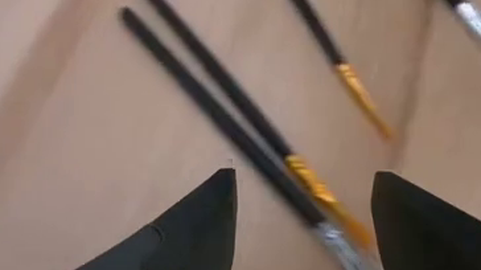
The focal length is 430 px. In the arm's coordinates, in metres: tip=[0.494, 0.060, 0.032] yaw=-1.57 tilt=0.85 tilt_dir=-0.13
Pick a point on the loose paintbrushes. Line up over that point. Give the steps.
Loose paintbrushes: pixel (209, 103)
Going straight down, the gripper lands at: (287, 249)
Error right in the image ≈ -0.029 m
Error up in the image ≈ 0.048 m
Image right, in the arm's axes = (cos(yaw), sin(yaw)) = (cos(-1.57), sin(-1.57)) = (0.001, -1.000)
Image up, in the arm's axes = (-sin(yaw), cos(yaw)) = (1.000, 0.001)
Move = error right * image right + error up * image up = -0.029 * (0.001, -1.000) + 0.048 * (1.000, 0.001) = (0.048, 0.029) m
Goal = tip + move = (0.494, 0.060) + (0.048, 0.029) = (0.542, 0.089) m
Length of the move = sqrt(0.048^2 + 0.029^2) = 0.056 m
Lined up already (within 0.02 m)? 0.056 >= 0.02, so no
